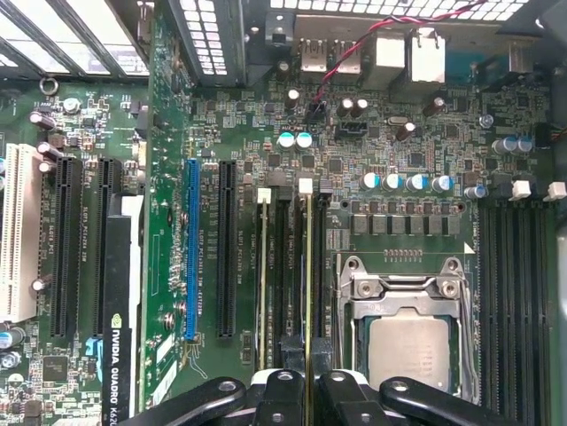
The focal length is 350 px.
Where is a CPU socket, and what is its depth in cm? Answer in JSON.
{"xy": [412, 341], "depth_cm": 18.3}
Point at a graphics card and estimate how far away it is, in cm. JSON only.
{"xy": [120, 356], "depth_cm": 11.4}
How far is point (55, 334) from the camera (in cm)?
16.9
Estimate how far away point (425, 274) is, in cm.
19.2
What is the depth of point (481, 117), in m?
0.199
